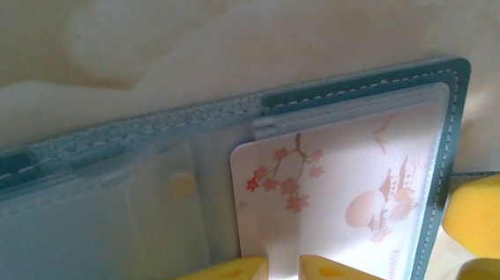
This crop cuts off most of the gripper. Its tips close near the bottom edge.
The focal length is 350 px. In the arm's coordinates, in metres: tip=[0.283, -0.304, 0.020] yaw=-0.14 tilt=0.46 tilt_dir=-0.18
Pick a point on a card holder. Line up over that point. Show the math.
Card holder: at (116, 209)
Going straight down, the gripper lands at: (274, 262)
Offset right in the picture: about -0.035 m
Offset up in the picture: about 0.028 m
Picture right, in the arm's axes = (cos(yaw), sin(yaw)) = (cos(-0.14), sin(-0.14)) = (0.990, -0.140)
Picture up, in the arm's axes = (-sin(yaw), cos(yaw)) = (0.140, 0.990)
Move = offset right * picture right + offset up * picture up = -0.035 * (0.990, -0.140) + 0.028 * (0.140, 0.990) = (-0.031, 0.033) m
New position = tip + move = (0.283, -0.304) + (-0.031, 0.033) = (0.252, -0.271) m
Distance to move = sqrt((-0.031)^2 + 0.033^2) = 0.045 m
Lined up before the move (within 0.02 m)? 0.045 >= 0.02, so no
